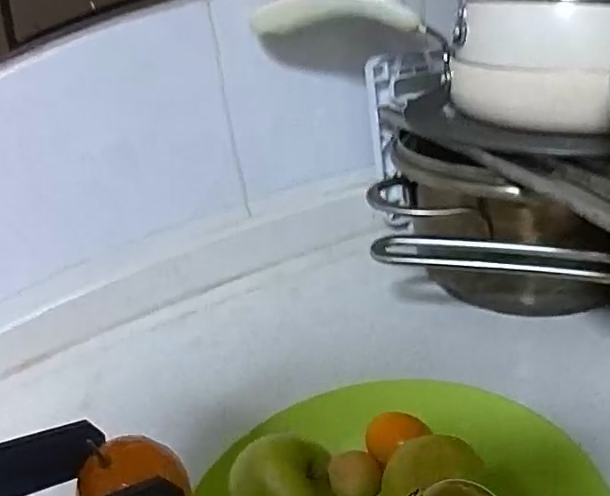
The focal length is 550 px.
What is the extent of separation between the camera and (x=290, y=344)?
1.304ft

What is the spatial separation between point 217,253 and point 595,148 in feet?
1.058

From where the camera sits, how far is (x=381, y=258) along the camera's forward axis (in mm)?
339

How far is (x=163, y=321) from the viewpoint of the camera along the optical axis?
46.6 cm

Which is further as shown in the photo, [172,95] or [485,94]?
[172,95]

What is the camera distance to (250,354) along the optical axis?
15.67 inches

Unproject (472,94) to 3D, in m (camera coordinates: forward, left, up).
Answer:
(0.345, -0.105, 0.105)

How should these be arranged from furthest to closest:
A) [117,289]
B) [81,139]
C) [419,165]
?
1. [117,289]
2. [81,139]
3. [419,165]

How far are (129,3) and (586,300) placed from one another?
461 millimetres

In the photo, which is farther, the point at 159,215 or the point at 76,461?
the point at 159,215

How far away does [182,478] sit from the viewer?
160mm

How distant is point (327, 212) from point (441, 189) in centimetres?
16.7

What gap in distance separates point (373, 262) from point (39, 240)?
297 millimetres

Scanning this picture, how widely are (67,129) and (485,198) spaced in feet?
1.079

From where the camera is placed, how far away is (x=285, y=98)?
0.465 metres

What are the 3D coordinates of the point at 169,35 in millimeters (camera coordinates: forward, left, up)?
(414, 117, 174)

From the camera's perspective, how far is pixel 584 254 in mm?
305

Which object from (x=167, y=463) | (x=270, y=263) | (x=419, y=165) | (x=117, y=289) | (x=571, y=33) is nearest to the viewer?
(x=167, y=463)

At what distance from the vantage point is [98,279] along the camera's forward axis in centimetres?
46.4

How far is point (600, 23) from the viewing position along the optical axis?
27.4 centimetres

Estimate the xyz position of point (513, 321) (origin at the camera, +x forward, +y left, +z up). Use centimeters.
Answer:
(36.8, -14.8, -5.1)

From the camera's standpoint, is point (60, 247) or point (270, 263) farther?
point (270, 263)

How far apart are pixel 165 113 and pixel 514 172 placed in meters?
0.284
